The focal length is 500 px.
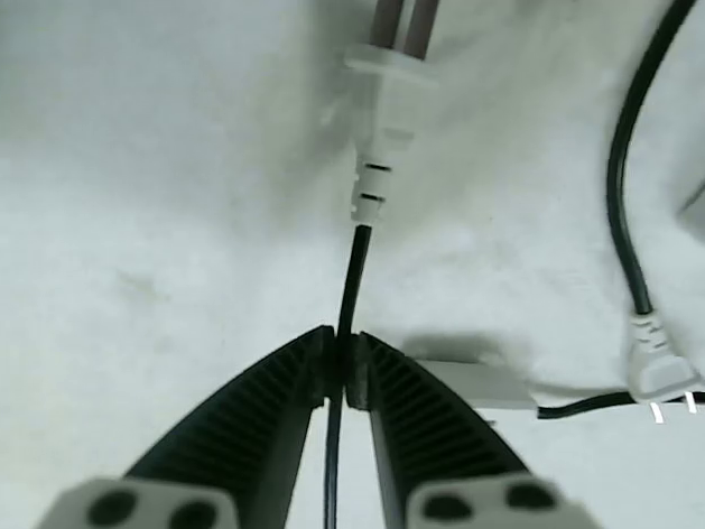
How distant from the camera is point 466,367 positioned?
6.65 inches

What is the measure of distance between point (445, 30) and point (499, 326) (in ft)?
0.33

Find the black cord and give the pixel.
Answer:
(353, 274)

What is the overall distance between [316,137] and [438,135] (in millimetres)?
33

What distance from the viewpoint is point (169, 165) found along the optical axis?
124 millimetres

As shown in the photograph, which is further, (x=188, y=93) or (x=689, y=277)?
(x=689, y=277)

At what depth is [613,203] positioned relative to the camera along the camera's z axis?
157 mm

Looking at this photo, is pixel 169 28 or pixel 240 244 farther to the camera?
pixel 240 244

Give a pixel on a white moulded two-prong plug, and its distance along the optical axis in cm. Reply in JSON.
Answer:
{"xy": [379, 122], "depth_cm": 11.6}

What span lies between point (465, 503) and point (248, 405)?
46mm

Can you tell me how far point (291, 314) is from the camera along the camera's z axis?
6.10 inches

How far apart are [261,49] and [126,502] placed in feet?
0.31

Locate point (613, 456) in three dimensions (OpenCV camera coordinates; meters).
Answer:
(0.127, 0.094, 0.245)

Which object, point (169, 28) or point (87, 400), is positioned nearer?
point (169, 28)

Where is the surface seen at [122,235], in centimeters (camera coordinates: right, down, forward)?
(-5.8, -0.7, 13.0)

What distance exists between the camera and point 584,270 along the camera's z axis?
0.572 feet

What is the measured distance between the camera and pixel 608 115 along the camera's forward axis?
0.14 metres

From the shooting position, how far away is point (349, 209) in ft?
0.46

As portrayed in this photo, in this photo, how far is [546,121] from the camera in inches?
5.58
